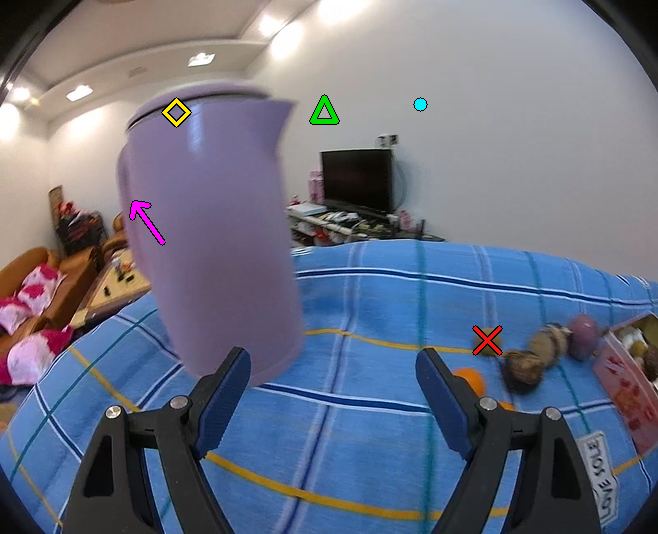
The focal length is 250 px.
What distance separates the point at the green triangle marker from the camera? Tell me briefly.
Roughly 193.1 centimeters from the viewpoint.
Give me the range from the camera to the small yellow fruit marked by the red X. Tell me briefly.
It's 20.1 centimeters away.
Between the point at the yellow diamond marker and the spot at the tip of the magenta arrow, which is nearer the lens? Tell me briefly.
The point at the yellow diamond marker, I think.
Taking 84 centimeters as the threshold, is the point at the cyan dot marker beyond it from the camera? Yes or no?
Yes
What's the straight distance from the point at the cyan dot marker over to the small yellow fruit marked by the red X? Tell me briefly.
approx 160.4 centimeters
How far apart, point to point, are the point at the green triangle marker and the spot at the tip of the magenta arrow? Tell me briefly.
Straight line: 237.2 centimeters.
